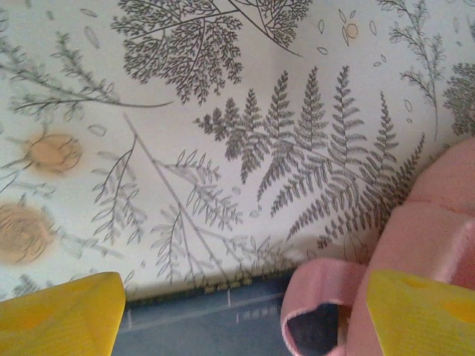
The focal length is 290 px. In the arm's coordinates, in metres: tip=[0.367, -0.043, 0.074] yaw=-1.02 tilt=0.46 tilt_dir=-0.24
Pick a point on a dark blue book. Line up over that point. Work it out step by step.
Dark blue book: pixel (208, 319)
Spot straight below the gripper: (206, 230)
Gap right in the picture ≈ -0.002 m
Gap up in the picture ≈ -0.046 m
Picture right, in the arm's axes = (cos(yaw), sin(yaw)) = (cos(-1.02), sin(-1.02)) = (0.523, -0.852)
Picture up, in the arm's axes = (-sin(yaw), cos(yaw)) = (0.852, 0.523)
Move = gap right × picture right + gap up × picture up = -0.002 × (0.523, -0.852) + (-0.046) × (0.852, 0.523) = (-0.040, -0.022) m
Target = tip + move = (0.367, -0.043) + (-0.040, -0.022) = (0.327, -0.065) m
Length of the move = √((-0.040)² + (-0.022)²) = 0.046 m
Lined up to begin with (within 0.02 m)? 0.046 ≥ 0.02, so no
